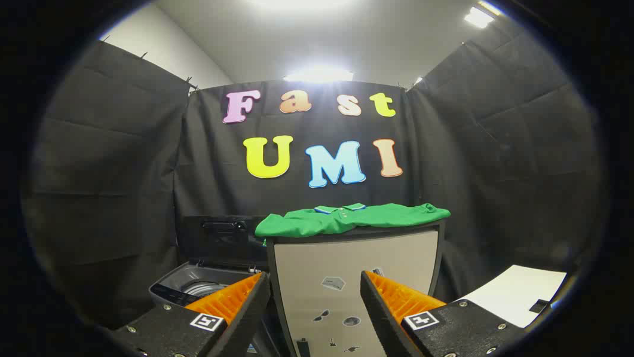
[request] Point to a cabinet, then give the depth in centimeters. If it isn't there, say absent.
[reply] 349,280, 36.8 cm
